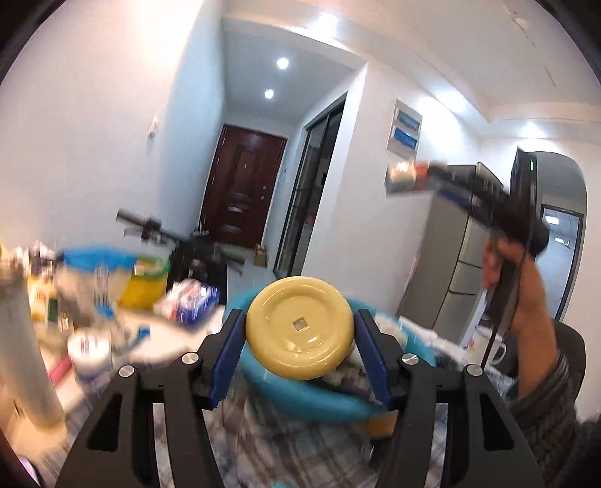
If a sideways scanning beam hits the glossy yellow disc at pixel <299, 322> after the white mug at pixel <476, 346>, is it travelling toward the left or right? Left
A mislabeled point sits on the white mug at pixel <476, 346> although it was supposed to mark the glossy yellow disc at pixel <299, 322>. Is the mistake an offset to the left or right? Right
